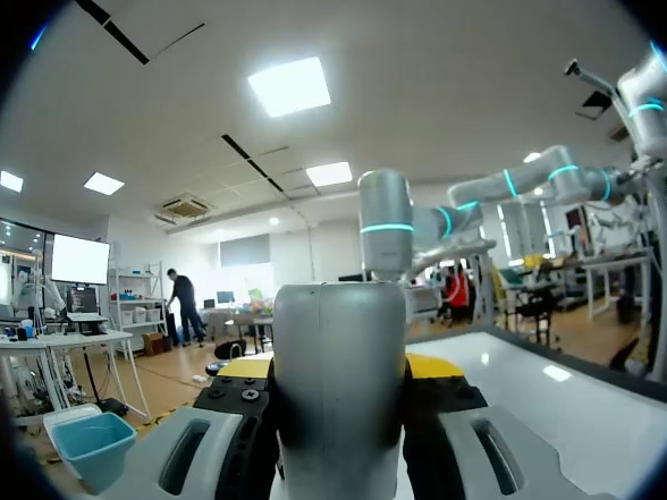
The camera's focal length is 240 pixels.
Prompt: Given pixel column 295, row 193 and pixel column 211, row 357, return the one closer to the camera. Tell me briefly.
Response: Pixel column 211, row 357 is nearer.

Prompt: Given pixel column 404, row 107 and pixel column 190, row 259, return the one closer to the camera. Tell me briefly.
Response: Pixel column 404, row 107 is nearer.

Prompt: Given pixel column 281, row 86 and pixel column 190, row 332, return the one closer to the camera. Tell me briefly.
Response: Pixel column 281, row 86 is nearer.

